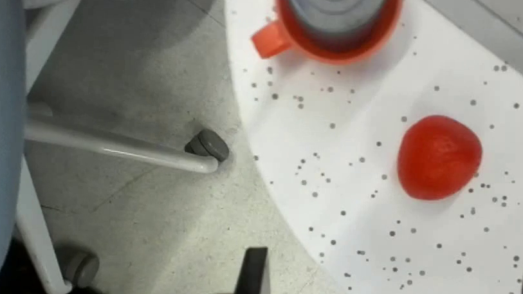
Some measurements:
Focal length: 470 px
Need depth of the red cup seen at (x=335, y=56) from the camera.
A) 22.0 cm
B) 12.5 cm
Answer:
A
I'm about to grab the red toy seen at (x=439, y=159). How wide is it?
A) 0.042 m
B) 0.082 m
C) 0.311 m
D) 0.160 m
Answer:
A
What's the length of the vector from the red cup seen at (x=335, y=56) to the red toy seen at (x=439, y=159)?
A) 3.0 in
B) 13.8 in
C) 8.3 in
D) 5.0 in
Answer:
A
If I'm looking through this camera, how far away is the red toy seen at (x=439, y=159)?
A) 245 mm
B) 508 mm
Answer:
A
